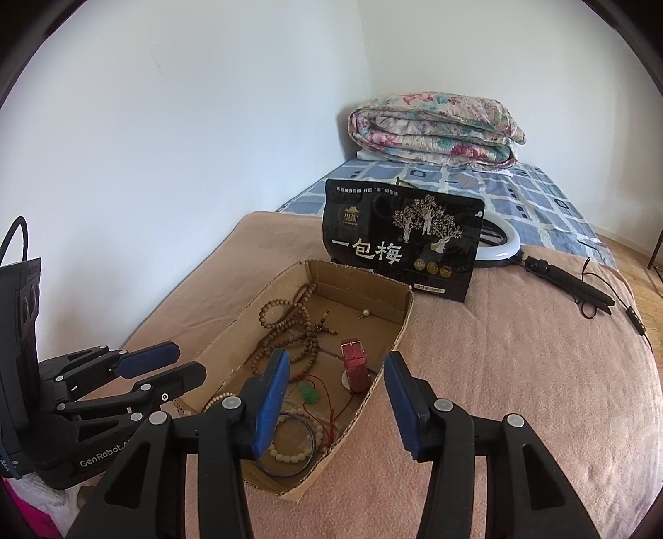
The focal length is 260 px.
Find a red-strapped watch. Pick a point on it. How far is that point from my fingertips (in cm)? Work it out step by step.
Where the fingertips would meet: pixel (335, 358), depth ≈ 12.9 cm
Red-strapped watch: pixel (351, 347), depth ≈ 24.3 cm
Forward = object depth − fingertip depth = 24.3 − 12.9 = 11.4 cm
Right of the fingertips ≈ 1.6 cm
Down from the fingertips ≈ 2.1 cm
Distance = √(forward² + right² + down²) = √(11.4² + 1.6² + 2.1²) = 11.7 cm
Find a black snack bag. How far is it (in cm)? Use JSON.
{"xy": [417, 238], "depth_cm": 33.8}
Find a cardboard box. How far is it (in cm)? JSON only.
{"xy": [346, 290], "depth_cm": 35.1}
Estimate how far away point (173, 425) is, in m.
0.066
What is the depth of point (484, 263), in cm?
38.3
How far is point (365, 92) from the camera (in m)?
1.103
